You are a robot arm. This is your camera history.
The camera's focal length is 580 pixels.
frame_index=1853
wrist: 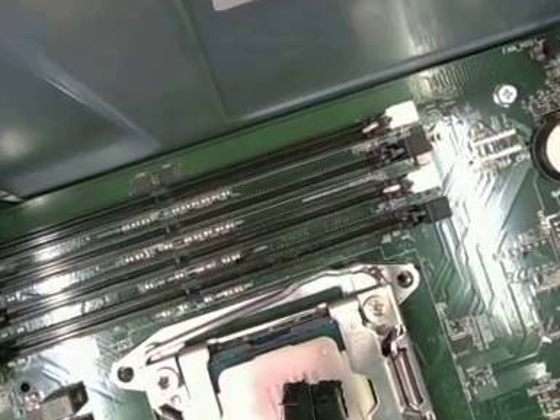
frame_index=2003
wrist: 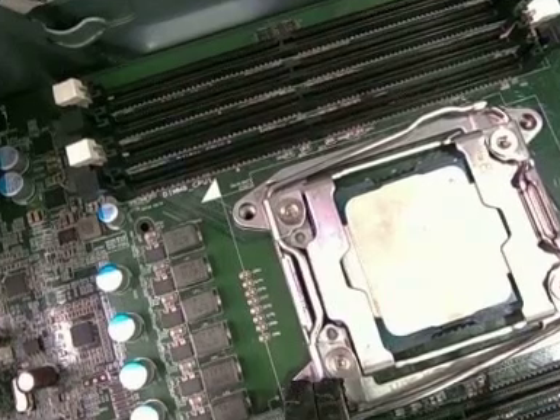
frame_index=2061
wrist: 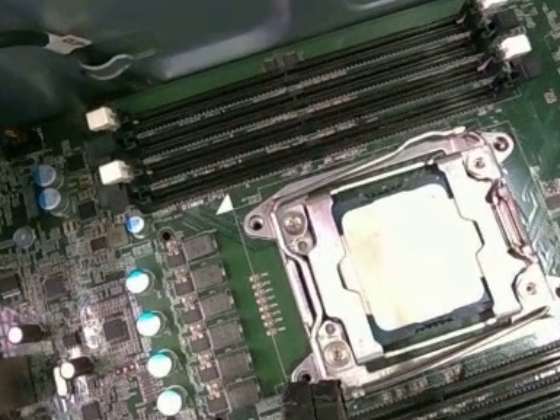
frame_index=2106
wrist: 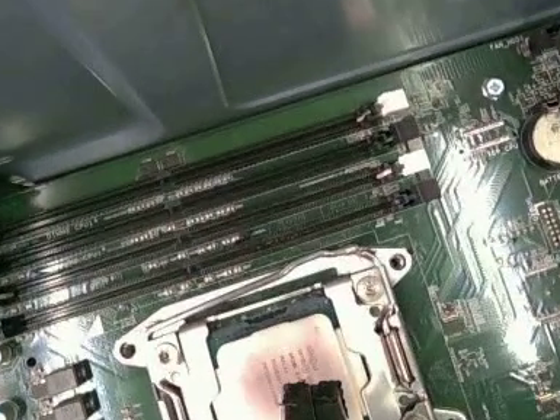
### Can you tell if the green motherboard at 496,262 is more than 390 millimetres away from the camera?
no

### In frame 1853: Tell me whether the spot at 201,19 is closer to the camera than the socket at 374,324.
yes

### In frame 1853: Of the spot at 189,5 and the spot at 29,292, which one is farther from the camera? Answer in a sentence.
That would be the spot at 29,292.

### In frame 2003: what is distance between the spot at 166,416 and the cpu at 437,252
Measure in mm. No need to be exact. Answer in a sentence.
I'd say 92 millimetres.

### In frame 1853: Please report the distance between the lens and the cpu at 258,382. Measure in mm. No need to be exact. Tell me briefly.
Approximately 180 millimetres.

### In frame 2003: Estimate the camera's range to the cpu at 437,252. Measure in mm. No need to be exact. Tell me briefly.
About 170 millimetres from the camera.

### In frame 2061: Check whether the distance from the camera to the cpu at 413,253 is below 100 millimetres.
no

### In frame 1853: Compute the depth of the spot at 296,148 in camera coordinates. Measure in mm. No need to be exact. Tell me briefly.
Somewhere near 186 millimetres.

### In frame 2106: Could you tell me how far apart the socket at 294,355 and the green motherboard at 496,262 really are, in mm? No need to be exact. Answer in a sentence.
It comes to 75 millimetres.

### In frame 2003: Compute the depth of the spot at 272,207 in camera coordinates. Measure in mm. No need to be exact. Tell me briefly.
177 millimetres from the camera.

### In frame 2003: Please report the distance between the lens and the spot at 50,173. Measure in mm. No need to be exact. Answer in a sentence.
The camera is 185 millimetres from the spot at 50,173.

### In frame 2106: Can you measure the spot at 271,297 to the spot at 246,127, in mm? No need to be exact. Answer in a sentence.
That's roughly 58 millimetres.

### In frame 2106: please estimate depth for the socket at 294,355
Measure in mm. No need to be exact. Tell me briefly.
Estimated at 185 millimetres.

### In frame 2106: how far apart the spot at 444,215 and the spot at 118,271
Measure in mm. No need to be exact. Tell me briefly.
roughly 111 millimetres

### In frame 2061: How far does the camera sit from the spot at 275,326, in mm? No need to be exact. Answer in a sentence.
The camera is 202 millimetres from the spot at 275,326.

